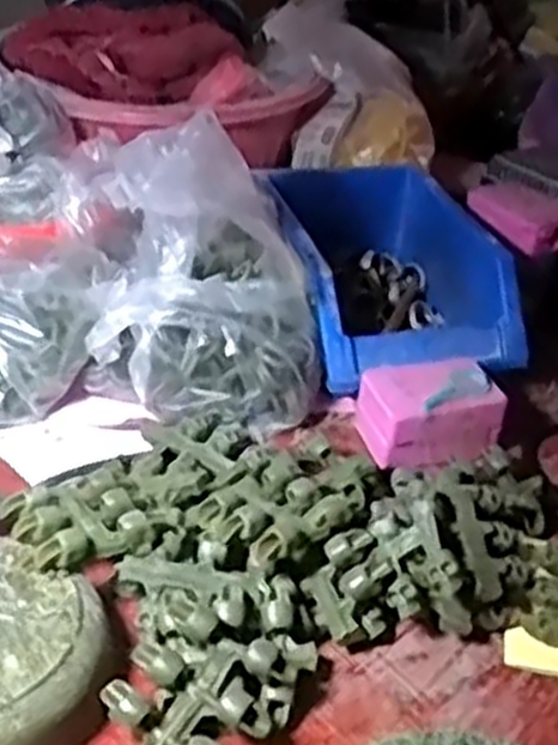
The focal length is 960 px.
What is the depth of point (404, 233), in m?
0.561
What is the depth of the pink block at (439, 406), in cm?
51.6
